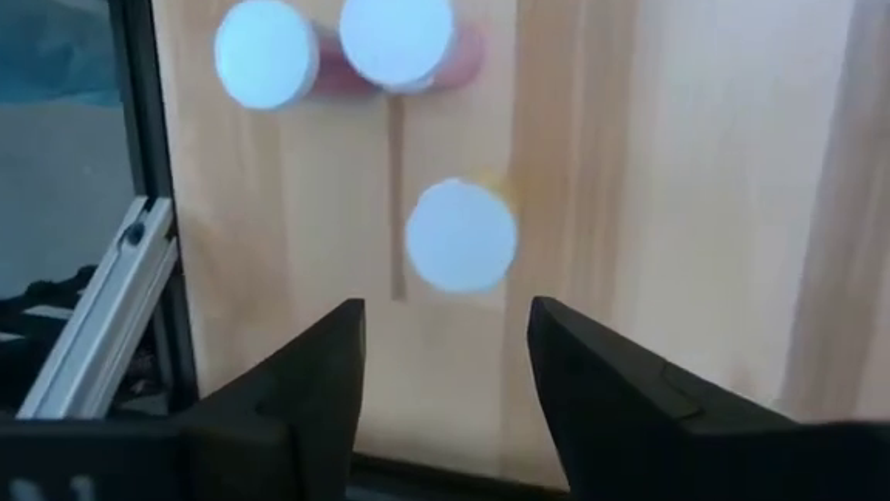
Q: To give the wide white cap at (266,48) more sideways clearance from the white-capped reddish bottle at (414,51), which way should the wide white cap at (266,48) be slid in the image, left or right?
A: Left.
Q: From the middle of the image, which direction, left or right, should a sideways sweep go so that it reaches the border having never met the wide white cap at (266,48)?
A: Right.
